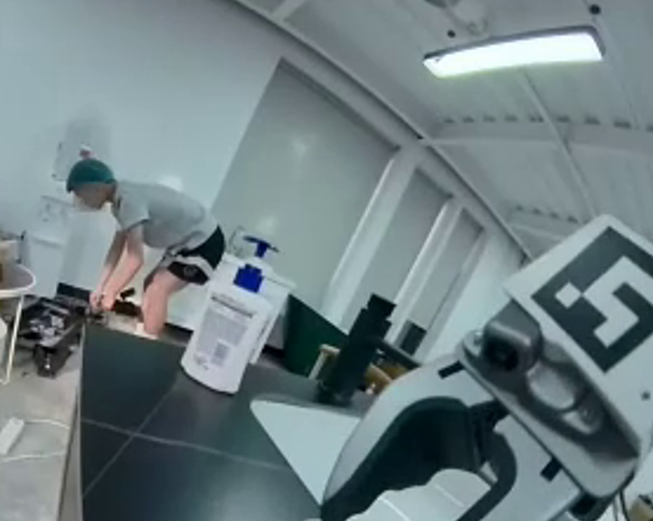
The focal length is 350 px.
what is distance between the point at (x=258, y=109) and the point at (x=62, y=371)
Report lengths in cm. ~254.2 centimetres
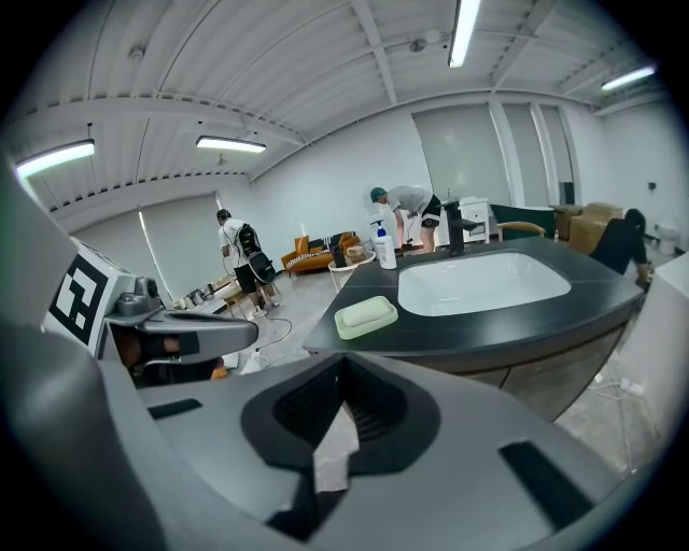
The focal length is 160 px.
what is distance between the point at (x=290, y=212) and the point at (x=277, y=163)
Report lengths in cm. ~117.8 centimetres
